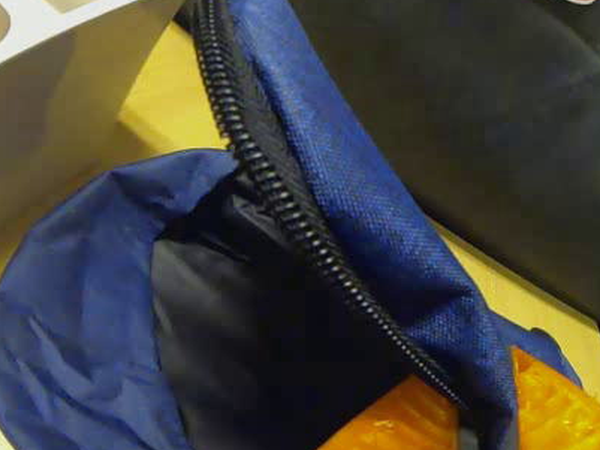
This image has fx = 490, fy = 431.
Prompt: Which lies at a shorter distance from the camera: the schoolbag near (317, 225) or the spot at pixel (434, 14)?
Response: the schoolbag near (317, 225)

Prompt: which is deeper the spot at pixel (560, 15) or the spot at pixel (355, 271)
Response: the spot at pixel (560, 15)

Prompt: Determine the distance from the spot at pixel (353, 274) to the schoolbag near (317, 225). Report lengths in meters.
Response: around 0.015 m

Prompt: From this vantage point, how far off is the spot at pixel (244, 121) (meters)?
Response: around 0.091 m

Prompt: From the camera, how far is the spot at pixel (151, 12) (meters)?
Response: around 0.259 m

Prompt: Quick one: depth of the spot at pixel (353, 274) (meters)?
Response: around 0.103 m

Prompt: the spot at pixel (322, 151) further than 0.15 m from cam
True or false?
Response: false

